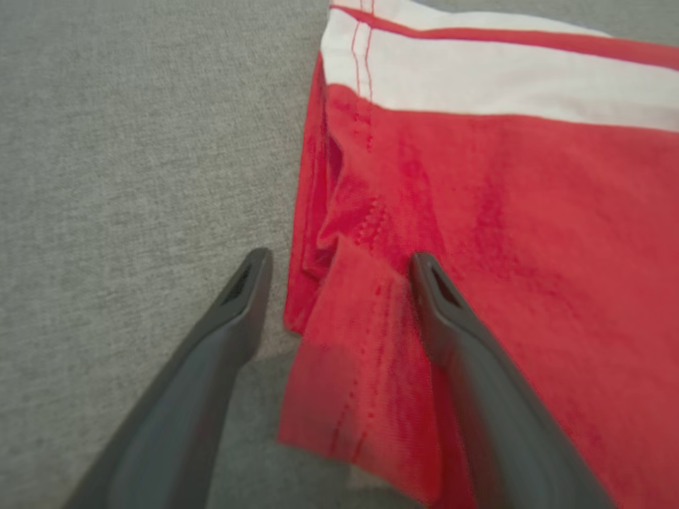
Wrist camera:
Could you estimate how far the spot at x=450, y=31 is from the camera in inches? Leave out the unit.
Answer:
4.9
how far between the spot at x=5, y=260 and the spot at x=433, y=59
Use inches. Leave out the unit.
Answer:
5.6
distance from camera to the spot at x=64, y=378 in inches? Leave out the unit.
Answer:
3.0
how far is it the spot at x=64, y=378 to the spot at x=103, y=363
Use inches. Leave out the unit.
Answer:
0.4
From this vantage point, how far off is the spot at x=103, y=363 in inches? Leave out the unit.
Answer:
3.1
